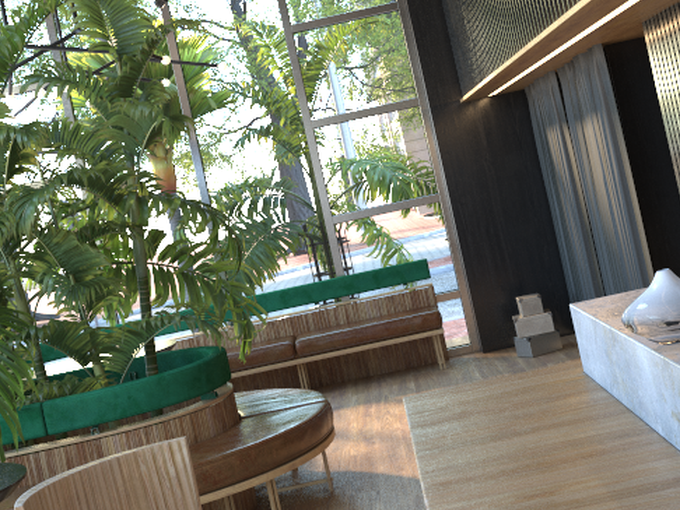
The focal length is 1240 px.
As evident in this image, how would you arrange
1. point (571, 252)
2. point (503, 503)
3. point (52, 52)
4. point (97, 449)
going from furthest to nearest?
point (52, 52) → point (571, 252) → point (97, 449) → point (503, 503)

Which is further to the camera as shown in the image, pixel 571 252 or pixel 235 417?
pixel 571 252

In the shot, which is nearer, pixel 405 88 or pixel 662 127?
pixel 662 127

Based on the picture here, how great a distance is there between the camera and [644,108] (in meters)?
6.96

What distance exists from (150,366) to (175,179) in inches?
144

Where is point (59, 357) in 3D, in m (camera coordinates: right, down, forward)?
(-2.27, 0.82, 10.09)

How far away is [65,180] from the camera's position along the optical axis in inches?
240

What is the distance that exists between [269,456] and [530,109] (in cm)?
473

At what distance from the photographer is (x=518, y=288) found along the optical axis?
1012cm

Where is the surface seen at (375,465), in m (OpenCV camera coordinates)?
(0.20, 1.17, 7.01)

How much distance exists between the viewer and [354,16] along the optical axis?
33.4 ft

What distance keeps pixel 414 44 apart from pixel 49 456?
5.30 m

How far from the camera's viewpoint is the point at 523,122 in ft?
33.0

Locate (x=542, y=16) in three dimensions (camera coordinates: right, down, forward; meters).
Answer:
(0.93, -1.11, 5.69)

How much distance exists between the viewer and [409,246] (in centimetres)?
1034

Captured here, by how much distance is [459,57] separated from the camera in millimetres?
9622

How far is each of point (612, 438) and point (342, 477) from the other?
16.1ft

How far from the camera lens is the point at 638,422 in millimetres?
2180

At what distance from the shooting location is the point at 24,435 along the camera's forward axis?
605cm

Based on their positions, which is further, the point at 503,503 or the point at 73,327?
the point at 73,327

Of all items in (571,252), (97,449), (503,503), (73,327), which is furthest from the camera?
(571,252)

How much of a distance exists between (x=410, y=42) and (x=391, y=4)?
353mm

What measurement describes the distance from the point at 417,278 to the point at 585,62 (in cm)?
335
